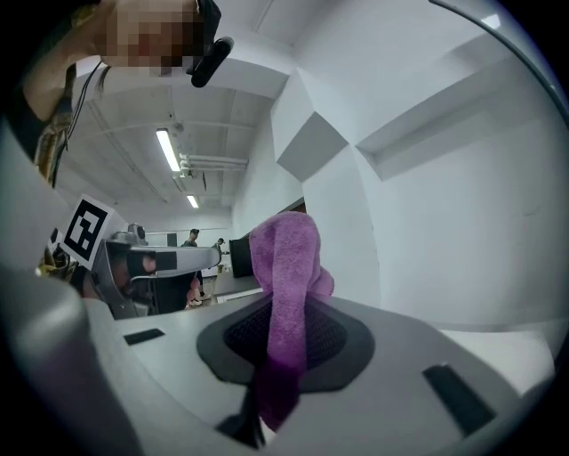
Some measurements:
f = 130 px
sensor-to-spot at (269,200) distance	5 ft
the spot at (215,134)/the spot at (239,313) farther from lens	the spot at (215,134)
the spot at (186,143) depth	7 ft
